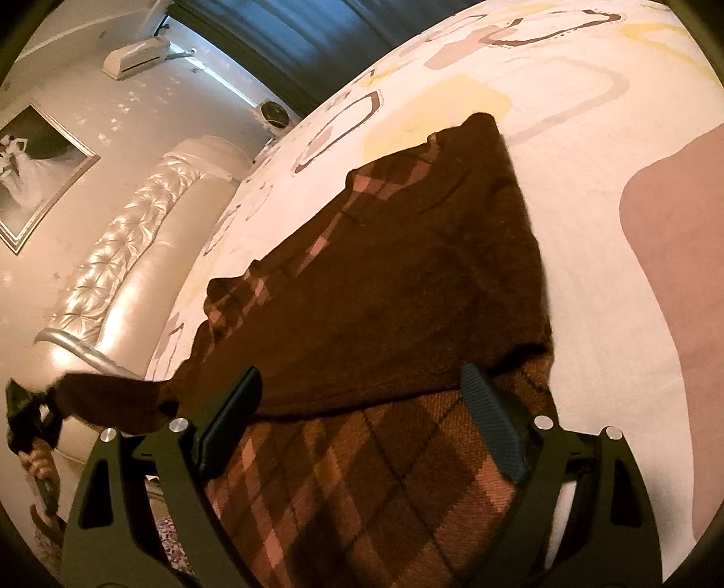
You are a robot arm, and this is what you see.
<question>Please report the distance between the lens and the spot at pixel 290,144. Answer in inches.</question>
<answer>41.6</answer>
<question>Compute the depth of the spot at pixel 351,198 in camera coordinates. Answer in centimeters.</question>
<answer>26.2</answer>
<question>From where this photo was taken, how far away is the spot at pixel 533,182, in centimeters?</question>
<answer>13.4</answer>
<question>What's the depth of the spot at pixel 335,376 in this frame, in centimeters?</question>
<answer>15.5</answer>
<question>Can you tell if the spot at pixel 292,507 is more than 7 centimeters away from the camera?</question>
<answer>Yep</answer>
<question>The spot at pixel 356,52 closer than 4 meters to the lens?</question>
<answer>Yep</answer>
